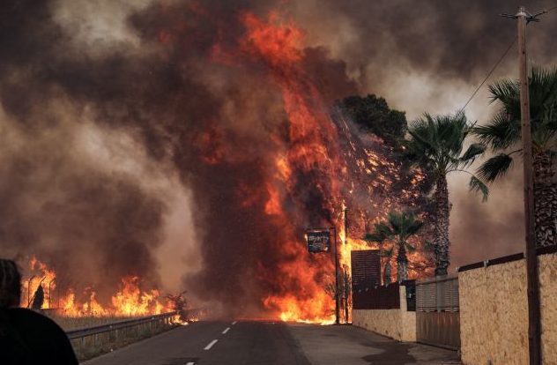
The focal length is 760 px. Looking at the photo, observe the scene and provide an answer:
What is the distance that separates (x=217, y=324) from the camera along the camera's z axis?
46750mm

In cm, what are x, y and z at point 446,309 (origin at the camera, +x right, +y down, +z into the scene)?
(543, 412, 2448)

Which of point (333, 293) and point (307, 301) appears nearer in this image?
point (333, 293)

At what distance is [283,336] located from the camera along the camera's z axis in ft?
110

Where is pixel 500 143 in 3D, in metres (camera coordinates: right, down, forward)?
(6.25, -1.11, 21.34)

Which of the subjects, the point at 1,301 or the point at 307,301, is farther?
the point at 307,301

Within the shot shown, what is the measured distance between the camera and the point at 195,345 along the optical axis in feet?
89.7

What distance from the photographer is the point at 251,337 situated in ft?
104

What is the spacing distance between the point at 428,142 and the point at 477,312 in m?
14.8

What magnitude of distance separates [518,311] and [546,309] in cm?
152

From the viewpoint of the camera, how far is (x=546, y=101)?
20.1 metres

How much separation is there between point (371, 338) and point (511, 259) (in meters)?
18.3

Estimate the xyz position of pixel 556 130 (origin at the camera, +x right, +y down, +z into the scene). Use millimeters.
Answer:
(7540, -1398, 20516)

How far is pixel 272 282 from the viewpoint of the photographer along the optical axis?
7931 centimetres

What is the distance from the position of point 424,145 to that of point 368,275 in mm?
24699

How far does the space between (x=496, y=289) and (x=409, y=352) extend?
8723mm

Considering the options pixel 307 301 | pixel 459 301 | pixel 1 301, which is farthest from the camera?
pixel 307 301

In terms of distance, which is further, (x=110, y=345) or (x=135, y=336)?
(x=135, y=336)

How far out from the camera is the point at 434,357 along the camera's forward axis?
73.9ft

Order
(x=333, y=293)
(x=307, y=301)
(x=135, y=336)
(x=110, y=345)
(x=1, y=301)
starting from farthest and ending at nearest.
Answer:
(x=307, y=301), (x=333, y=293), (x=135, y=336), (x=110, y=345), (x=1, y=301)

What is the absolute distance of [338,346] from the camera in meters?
27.6

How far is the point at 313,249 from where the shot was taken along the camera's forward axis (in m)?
56.7

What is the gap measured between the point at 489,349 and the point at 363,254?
40190 mm
